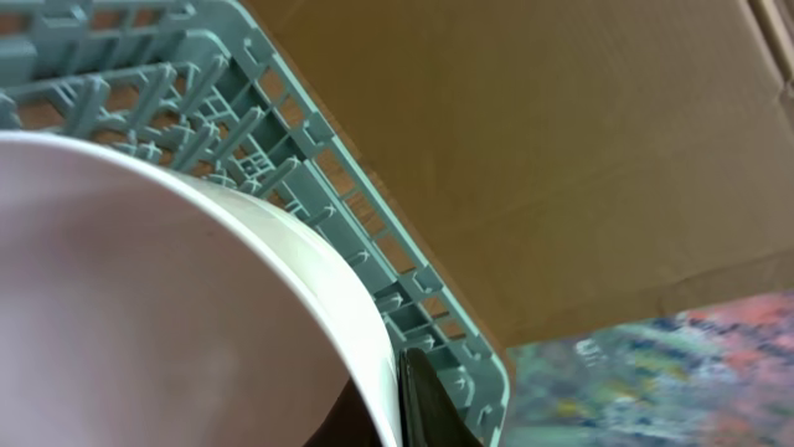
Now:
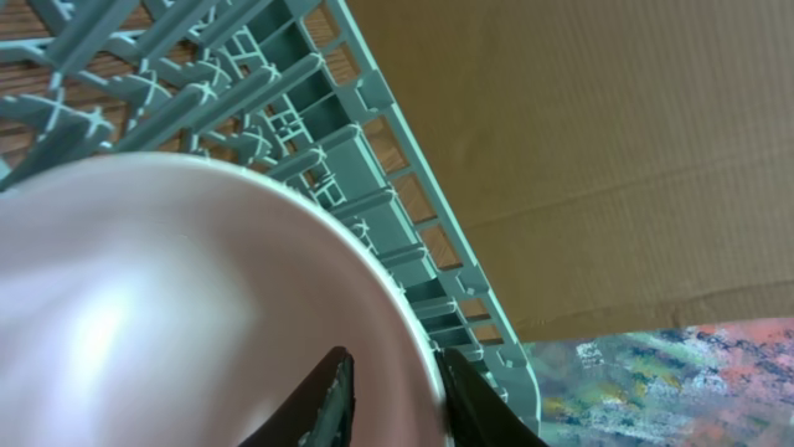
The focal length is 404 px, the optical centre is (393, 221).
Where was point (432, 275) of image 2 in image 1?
[392, 278]
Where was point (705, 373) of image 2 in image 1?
[708, 362]
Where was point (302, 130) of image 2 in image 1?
[270, 168]
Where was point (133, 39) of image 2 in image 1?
[123, 116]
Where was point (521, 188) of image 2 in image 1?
[488, 195]
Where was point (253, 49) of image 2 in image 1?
[225, 109]
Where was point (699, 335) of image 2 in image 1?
[691, 322]
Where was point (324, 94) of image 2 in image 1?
[282, 136]
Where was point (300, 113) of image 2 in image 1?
[268, 154]
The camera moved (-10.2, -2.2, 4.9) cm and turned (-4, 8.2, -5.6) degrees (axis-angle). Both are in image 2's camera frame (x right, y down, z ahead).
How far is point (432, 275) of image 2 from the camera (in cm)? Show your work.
Same point in image 1: (392, 278)
Lens distortion: small
Without the rotation = (392, 278) rotated by (4, -8.2, 5.6) degrees = (330, 247)
Parallax in x = 330 - 432 = -102 px
Pixels from centre = 330 - 393 = -63 px
Depth = (focal length * move right - pixels from centre * move ahead) / parallax = (404 * (-10.2) - (-63) * 4.9) / (-102) = (-4120.8 - (-308.7)) / (-102) = -3812.1 / (-102) = 37.4 cm
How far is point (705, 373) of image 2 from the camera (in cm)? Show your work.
Same point in image 1: (708, 362)
Lens distortion: small
Without the rotation = (708, 362) rotated by (4, -8.2, 5.6) degrees = (607, 344)
Parallax in x = 607 - 705 = -98 px
Pixels from centre = 607 - 393 = 214 px
Depth = (focal length * move right - pixels from centre * move ahead) / parallax = (404 * (-10.2) - 214 * 4.9) / (-98) = (-4120.8 - 1048.6) / (-98) = -5169.4 / (-98) = 52.7 cm
